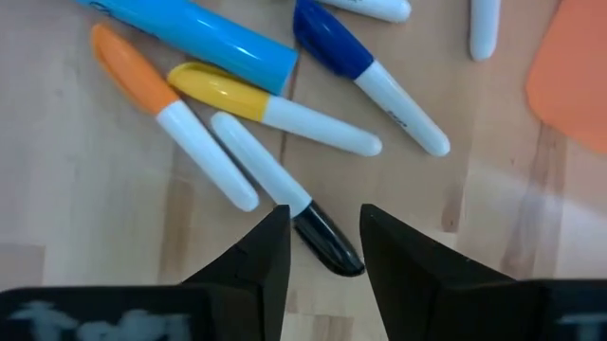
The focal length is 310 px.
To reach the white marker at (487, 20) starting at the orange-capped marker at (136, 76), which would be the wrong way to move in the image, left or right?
left
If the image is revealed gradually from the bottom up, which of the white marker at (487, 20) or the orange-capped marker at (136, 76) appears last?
the white marker
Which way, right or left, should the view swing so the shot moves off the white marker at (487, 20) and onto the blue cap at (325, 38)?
left
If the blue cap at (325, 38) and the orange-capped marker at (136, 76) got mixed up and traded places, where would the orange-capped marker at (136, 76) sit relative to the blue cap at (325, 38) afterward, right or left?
right
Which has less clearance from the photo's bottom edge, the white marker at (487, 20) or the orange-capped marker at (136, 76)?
the orange-capped marker
